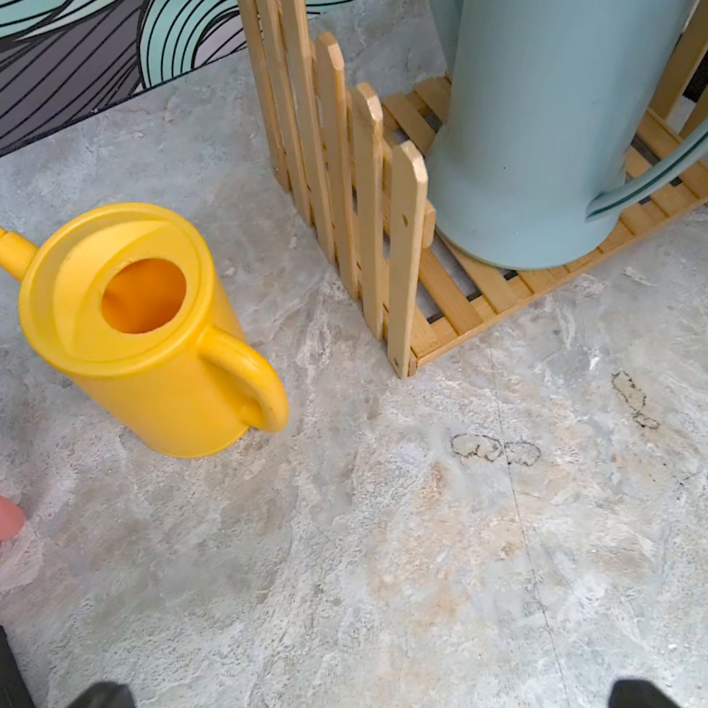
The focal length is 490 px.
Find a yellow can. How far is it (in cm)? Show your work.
Position in the image: (145, 358)
Edges: (58, 369), (218, 282)
Size in pixels = √((218 - 58)² + (369 - 282)²) = 182 px
Real size ≈ 8.1 cm
Distance from the camera = focal length · real size / size in pixels = 490 · 8.1 / 182 = 21.8 cm
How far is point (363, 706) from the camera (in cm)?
28.0
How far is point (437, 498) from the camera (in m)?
0.319
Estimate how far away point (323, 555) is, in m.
0.308
